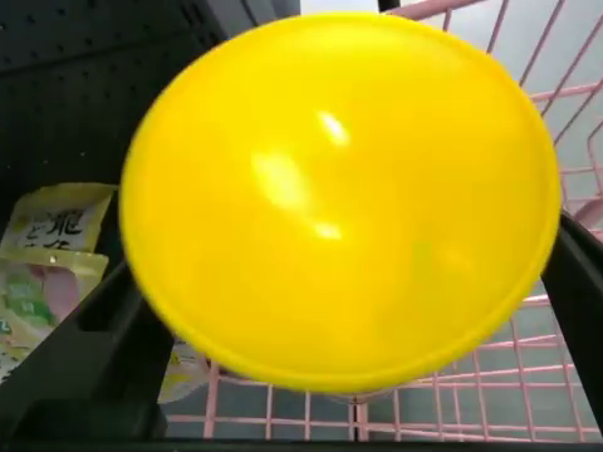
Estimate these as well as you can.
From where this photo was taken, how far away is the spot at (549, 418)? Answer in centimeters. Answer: 67.9
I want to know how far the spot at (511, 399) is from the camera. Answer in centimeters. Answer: 70.9
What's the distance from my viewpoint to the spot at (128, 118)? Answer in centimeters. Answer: 39.0
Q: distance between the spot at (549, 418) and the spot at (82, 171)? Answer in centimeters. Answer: 79.9
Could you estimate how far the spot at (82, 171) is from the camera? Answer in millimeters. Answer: 476
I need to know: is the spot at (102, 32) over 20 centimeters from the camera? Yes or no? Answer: Yes.
